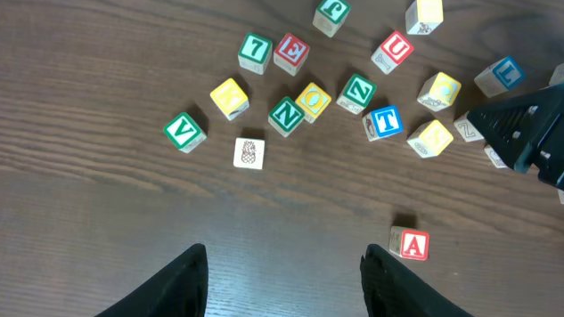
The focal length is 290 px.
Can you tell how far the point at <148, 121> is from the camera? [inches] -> Approximately 13.1 in.
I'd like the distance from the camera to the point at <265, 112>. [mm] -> I'd say 341 mm.
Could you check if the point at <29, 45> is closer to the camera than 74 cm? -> yes
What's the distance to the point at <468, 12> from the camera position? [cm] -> It's roughly 36.8 cm from the lens.
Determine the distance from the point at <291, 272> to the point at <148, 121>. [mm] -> 237 mm
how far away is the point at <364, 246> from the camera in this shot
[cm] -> About 33.3 cm from the camera.
